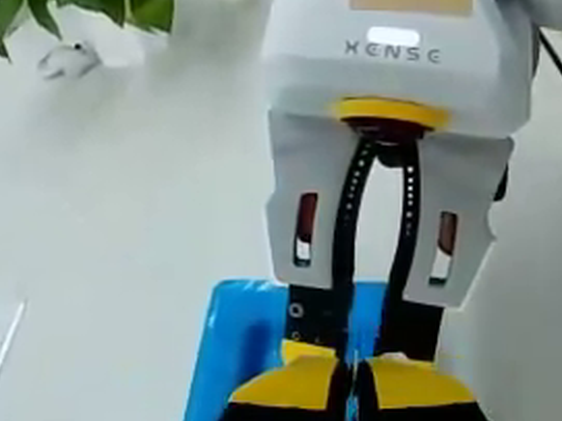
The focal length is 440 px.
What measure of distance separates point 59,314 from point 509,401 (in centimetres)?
34.8

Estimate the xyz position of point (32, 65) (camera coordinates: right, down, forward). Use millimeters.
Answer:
(-497, -262, 726)

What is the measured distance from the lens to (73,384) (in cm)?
29.3

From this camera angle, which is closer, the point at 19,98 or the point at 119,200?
the point at 119,200

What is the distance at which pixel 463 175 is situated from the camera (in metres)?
0.14

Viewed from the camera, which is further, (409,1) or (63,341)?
(63,341)

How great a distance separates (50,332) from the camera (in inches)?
12.91

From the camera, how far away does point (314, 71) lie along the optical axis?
87mm

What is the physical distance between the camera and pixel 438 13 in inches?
3.01

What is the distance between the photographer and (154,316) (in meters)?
0.32

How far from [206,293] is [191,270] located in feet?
0.09

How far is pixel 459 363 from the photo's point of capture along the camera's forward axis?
0.826 feet

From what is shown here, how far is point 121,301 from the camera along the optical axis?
0.34 m

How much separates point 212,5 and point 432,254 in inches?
27.28

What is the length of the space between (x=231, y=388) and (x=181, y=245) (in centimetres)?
13.7

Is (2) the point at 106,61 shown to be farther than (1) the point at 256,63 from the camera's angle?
Yes

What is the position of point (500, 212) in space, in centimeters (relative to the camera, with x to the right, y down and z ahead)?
(17.4, 0.4, 31.9)

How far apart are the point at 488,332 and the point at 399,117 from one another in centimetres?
22.8

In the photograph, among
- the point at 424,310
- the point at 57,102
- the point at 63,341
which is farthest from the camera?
the point at 57,102

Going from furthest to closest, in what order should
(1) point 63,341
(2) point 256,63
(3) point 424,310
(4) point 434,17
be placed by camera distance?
(2) point 256,63 > (1) point 63,341 > (3) point 424,310 > (4) point 434,17

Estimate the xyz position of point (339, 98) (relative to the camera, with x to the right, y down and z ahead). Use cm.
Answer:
(1.2, -2.4, 9.2)

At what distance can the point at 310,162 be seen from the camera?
0.15 meters

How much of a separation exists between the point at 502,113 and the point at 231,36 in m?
0.58
